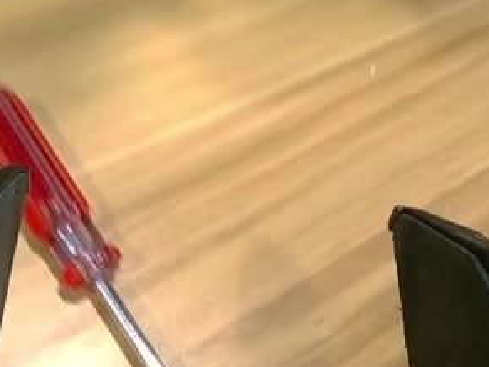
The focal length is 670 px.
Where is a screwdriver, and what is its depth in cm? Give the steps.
Position in the image: (10, 138)
Opposite edges: (61, 268), (105, 239)
Span in the image = sqrt((105 - 61)**2 + (268 - 239)**2) = 53 px
Physical span ~ 1.8 cm
Depth = focal length * physical span / span in the image = 670 * 1.8 / 53 = 22.8 cm
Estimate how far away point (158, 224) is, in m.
0.257
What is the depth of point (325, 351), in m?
0.238
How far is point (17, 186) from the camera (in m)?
0.121
